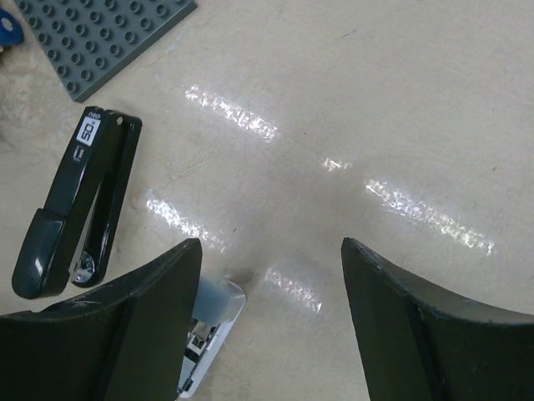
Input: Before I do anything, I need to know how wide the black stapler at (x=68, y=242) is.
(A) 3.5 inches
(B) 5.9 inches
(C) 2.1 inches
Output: (C)
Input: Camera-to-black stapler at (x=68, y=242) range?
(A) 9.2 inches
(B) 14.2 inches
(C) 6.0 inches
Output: (A)
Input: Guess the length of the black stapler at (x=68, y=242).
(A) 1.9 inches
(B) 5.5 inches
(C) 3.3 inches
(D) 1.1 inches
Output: (B)
